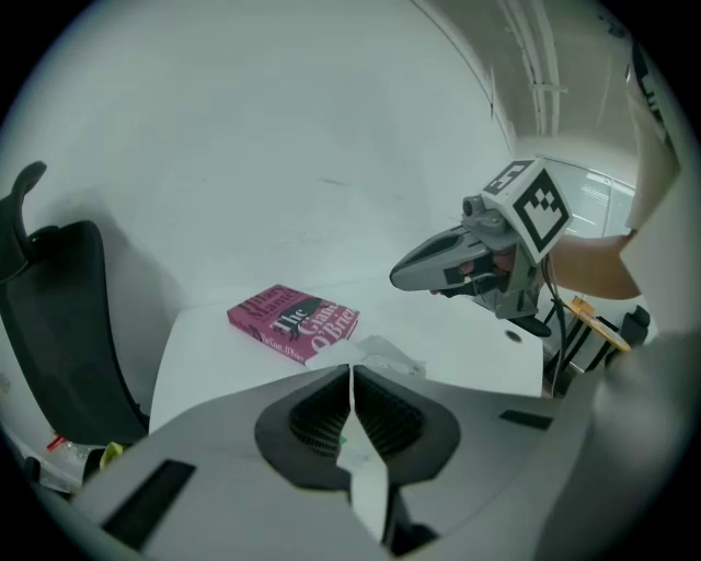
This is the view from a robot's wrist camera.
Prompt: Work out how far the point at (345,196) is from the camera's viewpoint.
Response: 43.4 cm

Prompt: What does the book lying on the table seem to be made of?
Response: Paper and card

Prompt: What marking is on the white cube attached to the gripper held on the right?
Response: Black and white square marker patterns

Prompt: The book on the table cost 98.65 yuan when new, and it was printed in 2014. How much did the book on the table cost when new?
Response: 98.65 yuan

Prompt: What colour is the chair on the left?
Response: Black

